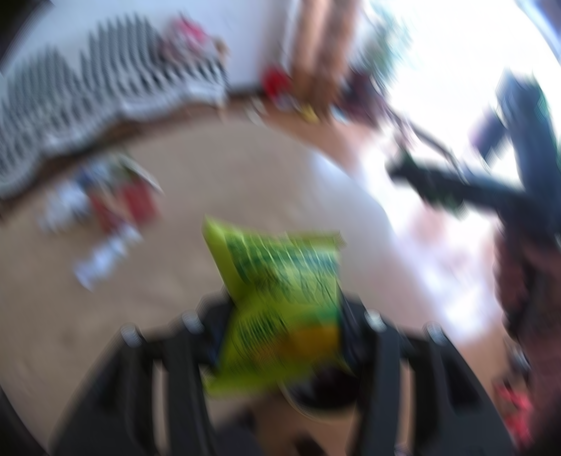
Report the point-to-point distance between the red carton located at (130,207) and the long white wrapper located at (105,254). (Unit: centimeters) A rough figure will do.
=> 7cm
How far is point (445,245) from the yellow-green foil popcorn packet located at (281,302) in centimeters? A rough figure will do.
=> 158cm
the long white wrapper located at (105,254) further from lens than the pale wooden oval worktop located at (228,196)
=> No
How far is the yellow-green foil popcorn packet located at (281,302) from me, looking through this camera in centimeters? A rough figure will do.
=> 8cm
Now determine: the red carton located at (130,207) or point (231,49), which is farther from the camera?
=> Point (231,49)
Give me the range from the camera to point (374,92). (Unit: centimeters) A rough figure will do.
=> 205cm
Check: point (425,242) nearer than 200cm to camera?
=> Yes
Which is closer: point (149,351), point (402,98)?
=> Point (149,351)
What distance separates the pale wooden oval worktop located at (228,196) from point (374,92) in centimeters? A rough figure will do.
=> 263cm
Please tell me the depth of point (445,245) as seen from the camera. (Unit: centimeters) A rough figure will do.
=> 118cm
